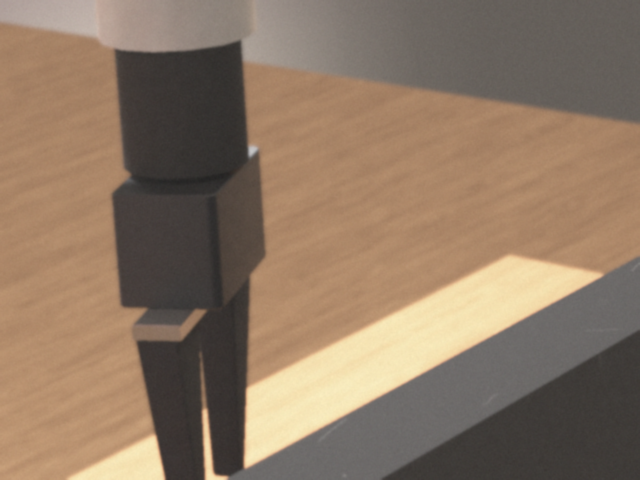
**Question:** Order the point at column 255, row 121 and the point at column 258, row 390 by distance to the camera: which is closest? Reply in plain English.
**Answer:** The point at column 258, row 390, I think.

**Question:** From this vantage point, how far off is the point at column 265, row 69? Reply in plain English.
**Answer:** About 6.33 m.

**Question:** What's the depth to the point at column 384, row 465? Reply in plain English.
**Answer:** The depth is 0.42 m.

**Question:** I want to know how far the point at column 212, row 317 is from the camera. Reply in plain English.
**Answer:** That's 1.03 m.

